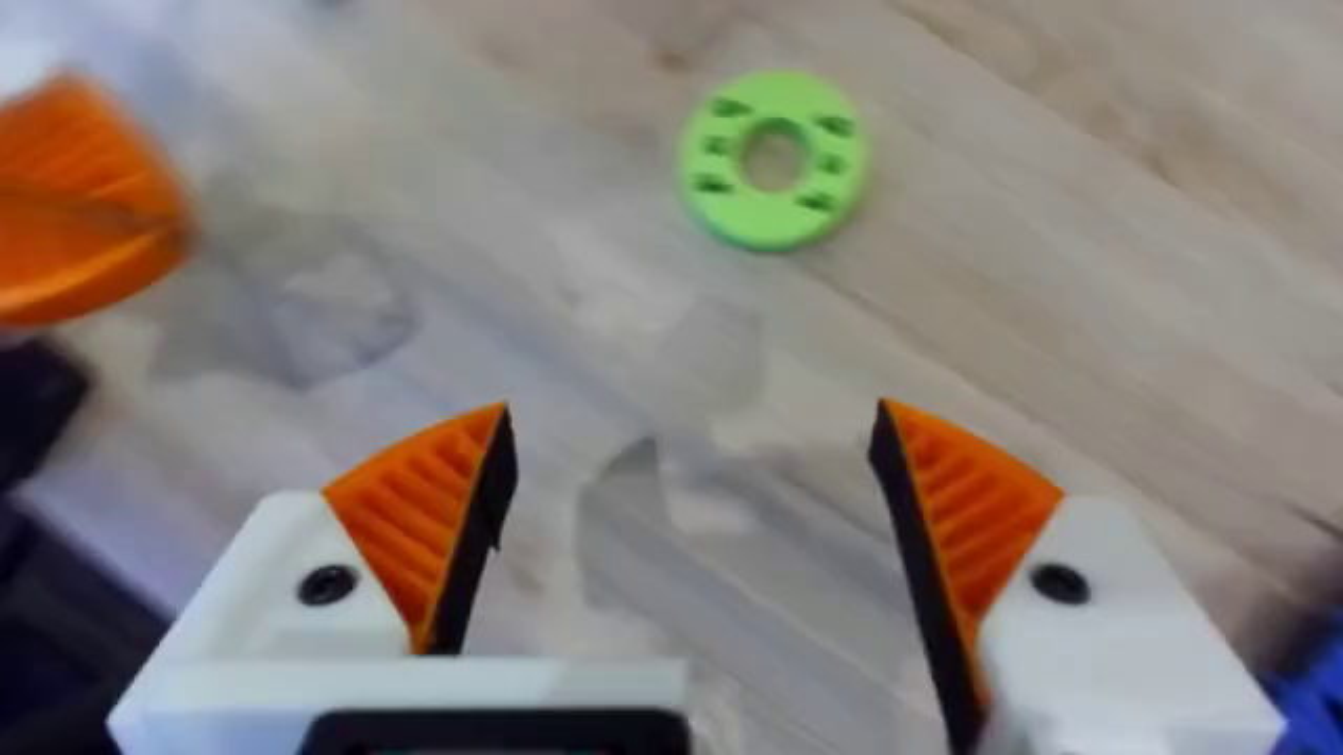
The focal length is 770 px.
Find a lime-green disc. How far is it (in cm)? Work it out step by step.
Location: (771, 101)
Endpoints: (680, 161), (865, 161)
Apparent span = 865 − 680 = 185 px
Real span ≈ 8.9 cm
Distance from the camera = focal length × real span / apparent span = 770 × 8.9 / 185 = 37.0 cm
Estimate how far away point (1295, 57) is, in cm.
37.7
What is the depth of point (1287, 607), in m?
0.37
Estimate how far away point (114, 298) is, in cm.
23.1
